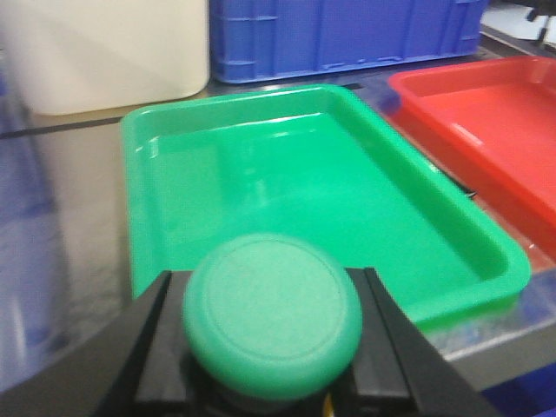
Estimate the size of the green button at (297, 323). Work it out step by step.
Real span ~ 3.5 cm
Endpoints: (185, 295), (359, 339)
Span in pixels = sqrt((359 - 185)**2 + (339 - 295)**2) = 179 px
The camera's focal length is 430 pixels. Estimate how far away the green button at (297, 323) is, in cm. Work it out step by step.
Distance = focal length * real span / span in pixels = 430 * 3.5 / 179 = 8.4 cm
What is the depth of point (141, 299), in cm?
9.7
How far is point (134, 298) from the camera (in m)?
0.289
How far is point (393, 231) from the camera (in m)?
0.354
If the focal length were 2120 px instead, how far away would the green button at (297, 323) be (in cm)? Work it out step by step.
Distance = focal length * real span / span in pixels = 2120 * 3.5 / 179 = 41.5 cm
